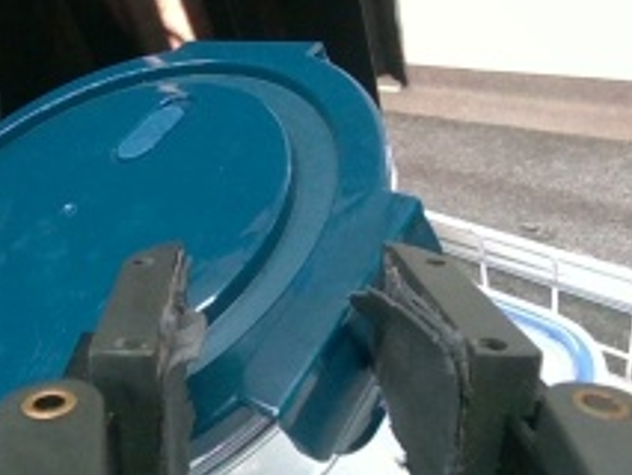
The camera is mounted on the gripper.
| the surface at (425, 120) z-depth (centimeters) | 192.2 |
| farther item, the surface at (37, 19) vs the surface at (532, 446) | surface at (37, 19) |
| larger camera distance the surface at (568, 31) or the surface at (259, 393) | surface at (568, 31) |
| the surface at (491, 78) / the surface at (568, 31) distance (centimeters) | 24.4 |
